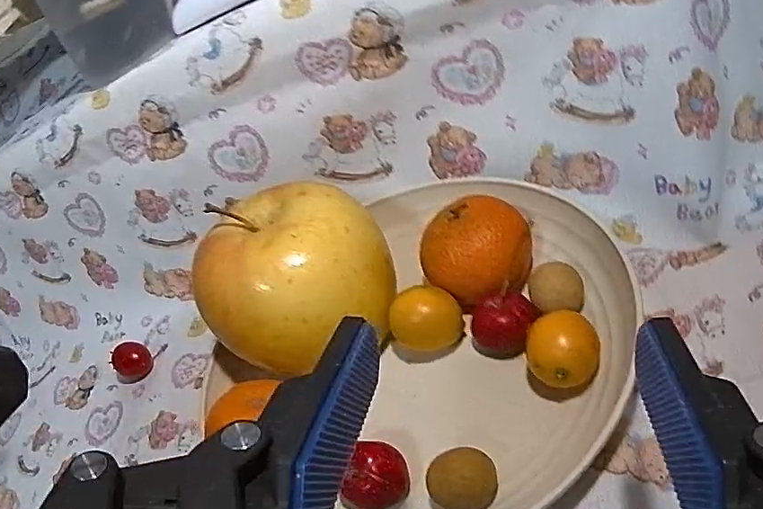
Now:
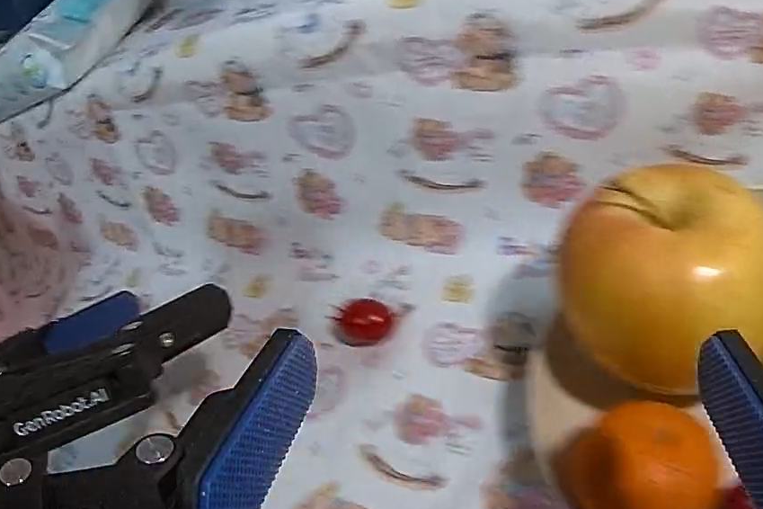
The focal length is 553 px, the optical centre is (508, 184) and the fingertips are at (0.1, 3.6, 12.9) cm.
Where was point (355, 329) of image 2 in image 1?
[122, 369]
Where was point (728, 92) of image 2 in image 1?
[345, 111]
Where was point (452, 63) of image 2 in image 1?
[142, 142]
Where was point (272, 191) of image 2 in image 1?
[70, 272]
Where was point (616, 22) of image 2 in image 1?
[234, 80]
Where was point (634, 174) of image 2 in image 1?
[248, 198]
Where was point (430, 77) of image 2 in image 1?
[133, 157]
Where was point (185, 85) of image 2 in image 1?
out of view
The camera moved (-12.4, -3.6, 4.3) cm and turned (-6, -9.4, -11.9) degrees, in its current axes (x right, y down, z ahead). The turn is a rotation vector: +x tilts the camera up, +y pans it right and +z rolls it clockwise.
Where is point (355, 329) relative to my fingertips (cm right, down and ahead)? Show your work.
Match in image 1: (122, 369)
Lens distortion: too large to triangulate
Depth by eye: about 25.6 cm
Right of the camera: about -7.5 cm
Down from the camera: about 7.1 cm
Offset = (right, down, depth) - fingertips = (-7.5, 7.1, 25.6) - (0.1, 3.6, 12.9) = (-7.6, 3.5, 12.7) cm
Would closing now pinch that exact spot? no
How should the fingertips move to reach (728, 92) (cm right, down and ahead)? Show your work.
Match in image 1: (345, 111)
Lens distortion: too large to triangulate
Depth by eye: about 23.0 cm
Right of the camera: about 9.8 cm
Down from the camera: about -4.1 cm
Offset = (right, down, depth) - fingertips = (9.8, -4.1, 23.0) - (0.1, 3.6, 12.9) = (9.7, -7.7, 10.1) cm
Would closing now pinch that exact spot? no
